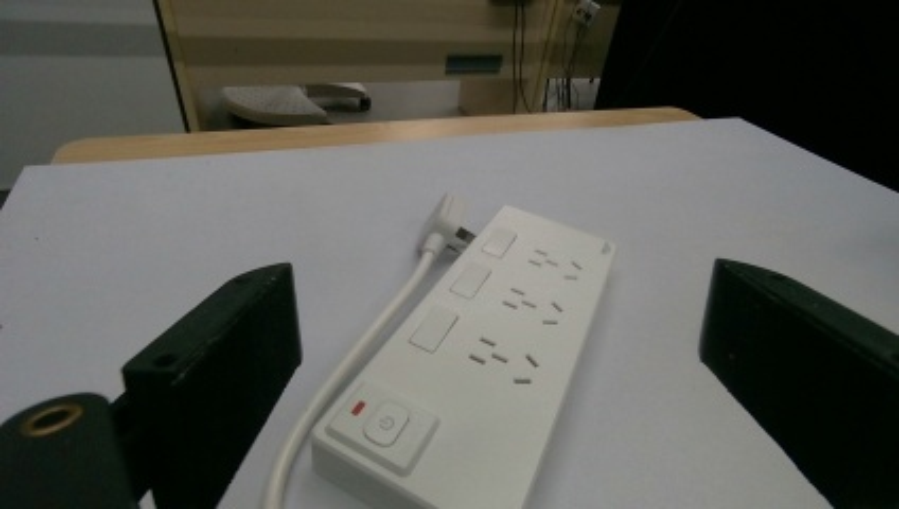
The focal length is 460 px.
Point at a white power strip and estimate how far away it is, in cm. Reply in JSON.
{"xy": [431, 433], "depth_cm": 18.3}
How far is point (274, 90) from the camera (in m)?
1.787
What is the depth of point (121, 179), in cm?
34.3
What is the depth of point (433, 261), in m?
0.307
